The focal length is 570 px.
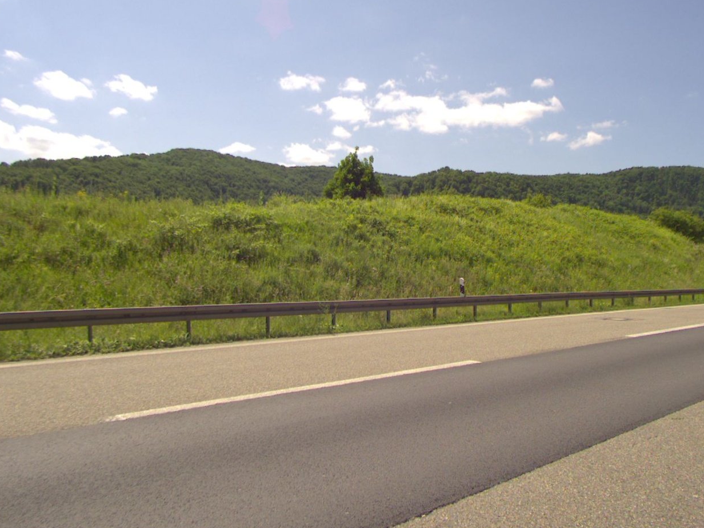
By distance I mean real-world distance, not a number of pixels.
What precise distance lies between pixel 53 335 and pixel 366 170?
108 ft

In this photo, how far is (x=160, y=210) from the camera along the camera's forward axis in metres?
18.9

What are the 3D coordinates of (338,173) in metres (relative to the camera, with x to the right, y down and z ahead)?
(-1.00, -6.60, 43.16)

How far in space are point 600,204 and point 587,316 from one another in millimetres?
34987

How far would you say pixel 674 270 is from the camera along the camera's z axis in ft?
132

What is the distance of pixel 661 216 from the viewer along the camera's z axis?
62899mm

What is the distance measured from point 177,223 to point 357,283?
6409 mm

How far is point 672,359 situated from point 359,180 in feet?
113

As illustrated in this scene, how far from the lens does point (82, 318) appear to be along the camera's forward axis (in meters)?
10.7

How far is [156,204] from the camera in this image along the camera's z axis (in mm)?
19160

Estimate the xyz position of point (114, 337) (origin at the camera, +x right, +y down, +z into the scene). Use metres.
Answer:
(-4.66, 1.39, 11.11)

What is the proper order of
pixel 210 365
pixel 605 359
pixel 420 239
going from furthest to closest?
pixel 420 239 > pixel 605 359 > pixel 210 365

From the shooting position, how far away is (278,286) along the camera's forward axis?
1755 centimetres

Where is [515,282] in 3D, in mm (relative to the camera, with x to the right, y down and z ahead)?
(7276, 781, 25273)

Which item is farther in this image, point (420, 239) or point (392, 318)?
point (420, 239)

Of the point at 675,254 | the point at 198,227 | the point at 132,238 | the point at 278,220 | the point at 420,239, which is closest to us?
the point at 132,238

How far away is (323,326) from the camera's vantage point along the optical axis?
46.6 feet

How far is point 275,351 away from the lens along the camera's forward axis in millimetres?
10492

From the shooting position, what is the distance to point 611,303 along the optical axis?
24.2 metres

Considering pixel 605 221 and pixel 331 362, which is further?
pixel 605 221

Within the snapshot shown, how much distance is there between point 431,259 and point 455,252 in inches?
76.5

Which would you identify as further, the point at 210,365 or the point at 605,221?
the point at 605,221

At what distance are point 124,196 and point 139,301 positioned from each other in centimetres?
638
